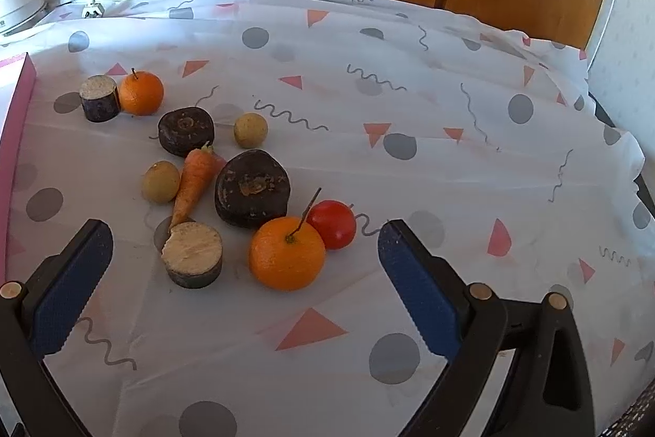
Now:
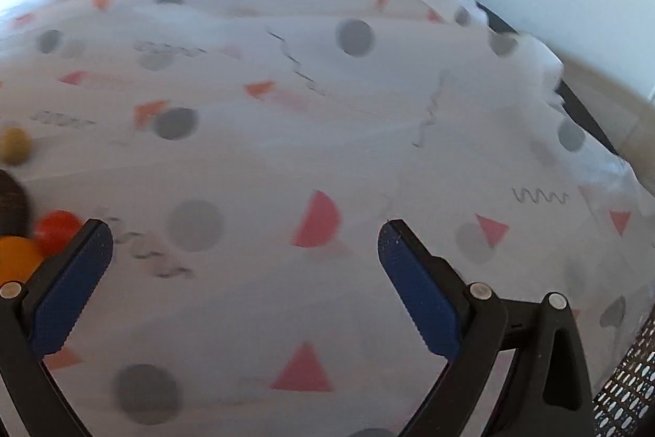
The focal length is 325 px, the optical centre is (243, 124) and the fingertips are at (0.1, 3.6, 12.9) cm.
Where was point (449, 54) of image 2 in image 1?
[577, 137]
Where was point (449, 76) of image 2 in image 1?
[574, 153]
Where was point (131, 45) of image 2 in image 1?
[342, 66]
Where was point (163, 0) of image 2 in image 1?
[367, 32]
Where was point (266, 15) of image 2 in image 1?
[448, 70]
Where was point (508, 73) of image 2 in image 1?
[610, 159]
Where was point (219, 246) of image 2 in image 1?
[444, 247]
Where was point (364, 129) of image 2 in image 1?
[521, 181]
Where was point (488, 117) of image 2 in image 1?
[592, 191]
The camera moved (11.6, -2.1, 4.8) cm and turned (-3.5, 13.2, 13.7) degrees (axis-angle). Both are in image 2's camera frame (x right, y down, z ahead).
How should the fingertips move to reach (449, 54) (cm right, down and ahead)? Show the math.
In image 1: (577, 137)
Lens distortion: too large to triangulate
Depth ≈ 22.3 cm
Right of the camera ≈ 16.8 cm
Down from the camera ≈ -5.8 cm
From the fingertips = (right, down, depth) − fingertips = (16.8, -5.8, 22.3) − (0.1, 3.6, 12.9) = (16.7, -9.4, 9.4) cm
Between the fingers? no
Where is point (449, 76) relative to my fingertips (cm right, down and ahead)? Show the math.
In image 1: (574, 153)
Lens distortion: too large to triangulate
Depth ≈ 22.7 cm
Right of the camera ≈ 17.0 cm
Down from the camera ≈ -4.0 cm
From the fingertips = (right, down, depth) − fingertips = (17.0, -4.0, 22.7) − (0.1, 3.6, 12.9) = (16.9, -7.6, 9.8) cm
Between the fingers? no
